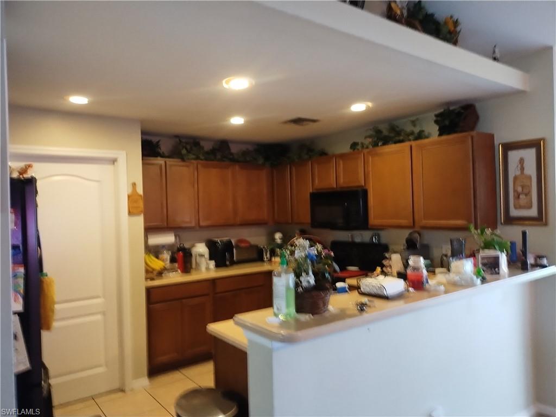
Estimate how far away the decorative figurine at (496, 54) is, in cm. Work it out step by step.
Edge pixels: (496, 44), (496, 61)
Actual span ~ 11.3 cm
Apparent span = 61 - 44 = 17 px
Focal length ~ 400 px
Distance from the camera = focal length * actual span / apparent span = 400 * 11.3 / 17 = 265.9 cm
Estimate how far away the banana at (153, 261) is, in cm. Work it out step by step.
Edge pixels: (144, 263), (165, 264)
Actual span ~ 21.2 cm
Apparent span = sqrt((165 - 144)**2 + (264 - 263)**2) = 21 px
Distance from the camera = focal length * actual span / apparent span = 400 * 21.2 / 21 = 403.8 cm
